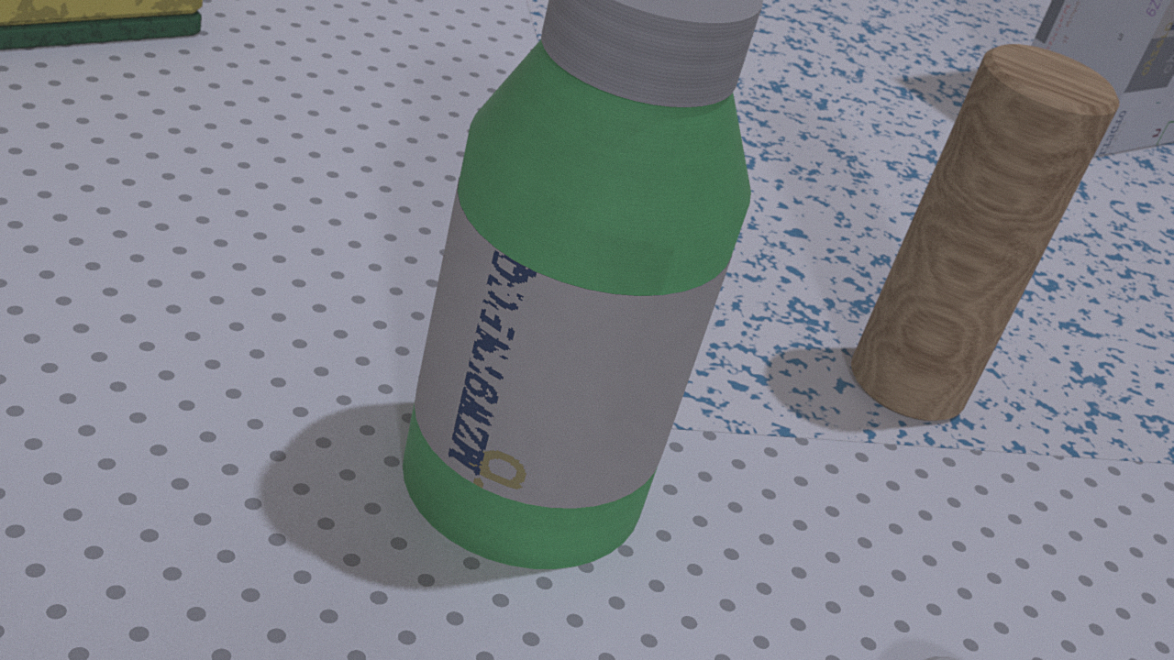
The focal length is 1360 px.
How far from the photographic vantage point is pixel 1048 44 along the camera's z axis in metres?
0.43

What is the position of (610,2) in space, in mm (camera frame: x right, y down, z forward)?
(3, -44, 183)

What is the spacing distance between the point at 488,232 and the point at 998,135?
0.11m

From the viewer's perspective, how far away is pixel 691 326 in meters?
0.21

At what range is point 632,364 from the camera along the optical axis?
21.0 centimetres

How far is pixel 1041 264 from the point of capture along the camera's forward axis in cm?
36.5

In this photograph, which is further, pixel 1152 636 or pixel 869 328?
pixel 869 328

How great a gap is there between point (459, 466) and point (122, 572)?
0.06 metres

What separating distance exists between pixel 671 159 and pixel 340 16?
22.2cm

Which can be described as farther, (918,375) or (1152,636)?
(918,375)

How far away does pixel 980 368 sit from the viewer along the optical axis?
11.41 inches

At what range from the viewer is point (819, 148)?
0.39 meters

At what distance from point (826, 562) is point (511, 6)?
0.760 ft

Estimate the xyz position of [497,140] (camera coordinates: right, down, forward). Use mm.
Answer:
(-13, -28, 200)

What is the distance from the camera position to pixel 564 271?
198 mm

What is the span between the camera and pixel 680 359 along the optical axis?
0.711 feet
